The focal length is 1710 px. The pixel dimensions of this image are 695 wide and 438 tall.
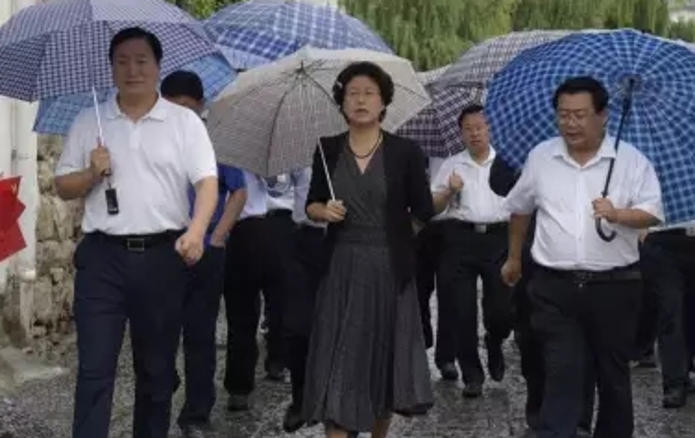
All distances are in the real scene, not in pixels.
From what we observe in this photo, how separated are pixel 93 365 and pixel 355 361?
1154 millimetres

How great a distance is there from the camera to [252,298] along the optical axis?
9.75 meters

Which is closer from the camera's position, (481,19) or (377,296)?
(377,296)

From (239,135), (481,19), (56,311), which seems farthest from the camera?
(481,19)

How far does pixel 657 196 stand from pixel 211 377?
263 centimetres

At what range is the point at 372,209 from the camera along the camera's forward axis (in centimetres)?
739

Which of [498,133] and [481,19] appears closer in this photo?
[498,133]

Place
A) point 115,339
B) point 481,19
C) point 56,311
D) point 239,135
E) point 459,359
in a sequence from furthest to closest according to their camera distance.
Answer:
point 481,19 > point 56,311 > point 459,359 > point 239,135 > point 115,339

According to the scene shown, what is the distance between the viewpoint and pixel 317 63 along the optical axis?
8.10 metres

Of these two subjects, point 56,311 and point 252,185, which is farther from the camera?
point 56,311

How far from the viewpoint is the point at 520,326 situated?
349 inches

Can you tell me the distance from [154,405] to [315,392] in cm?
70

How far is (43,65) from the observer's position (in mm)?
7459

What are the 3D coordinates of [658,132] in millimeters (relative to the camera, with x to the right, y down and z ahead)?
(1439, -401, 7832)

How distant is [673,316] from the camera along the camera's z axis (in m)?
9.87

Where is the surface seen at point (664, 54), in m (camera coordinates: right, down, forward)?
(1.44, -0.75, 7.67)

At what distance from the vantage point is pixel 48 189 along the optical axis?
12.7 metres

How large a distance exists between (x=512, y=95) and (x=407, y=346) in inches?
52.9

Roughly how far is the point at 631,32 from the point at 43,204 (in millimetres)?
5998

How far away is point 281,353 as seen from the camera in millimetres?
10685

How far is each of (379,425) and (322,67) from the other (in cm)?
175

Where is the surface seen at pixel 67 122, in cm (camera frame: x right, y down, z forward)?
(-141, -49, 867)

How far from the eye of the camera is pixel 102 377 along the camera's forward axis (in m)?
6.95
